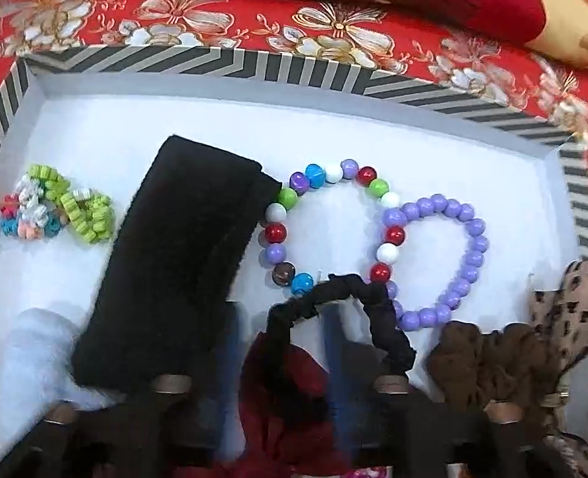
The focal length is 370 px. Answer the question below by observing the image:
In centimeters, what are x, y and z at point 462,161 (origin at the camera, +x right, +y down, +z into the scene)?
(9.8, -4.4, 19.7)

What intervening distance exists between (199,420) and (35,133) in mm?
174

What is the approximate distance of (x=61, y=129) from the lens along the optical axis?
163 millimetres

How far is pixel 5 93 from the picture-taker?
131 mm

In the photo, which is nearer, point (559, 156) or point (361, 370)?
point (361, 370)

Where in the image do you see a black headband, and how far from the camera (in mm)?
[175,268], 118 mm

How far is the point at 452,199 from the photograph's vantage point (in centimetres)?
18.0

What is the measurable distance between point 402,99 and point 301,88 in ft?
0.17

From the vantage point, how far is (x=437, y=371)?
5.82 inches

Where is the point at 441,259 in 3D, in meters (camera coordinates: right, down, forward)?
(0.074, 0.011, 0.176)

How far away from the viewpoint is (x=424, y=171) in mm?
189

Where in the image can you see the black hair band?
[332,298]

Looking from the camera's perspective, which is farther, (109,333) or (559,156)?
(559,156)

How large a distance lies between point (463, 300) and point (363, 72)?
0.398 feet

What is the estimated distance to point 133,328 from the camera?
0.336 ft

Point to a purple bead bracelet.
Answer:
(453, 255)

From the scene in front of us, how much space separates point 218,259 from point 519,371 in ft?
0.47

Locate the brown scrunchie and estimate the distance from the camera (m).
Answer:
[489,364], 0.144 m

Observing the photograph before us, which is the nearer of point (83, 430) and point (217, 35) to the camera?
point (83, 430)

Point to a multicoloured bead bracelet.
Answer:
(332, 219)

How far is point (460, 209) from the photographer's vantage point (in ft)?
0.59

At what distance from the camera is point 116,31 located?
0.627ft
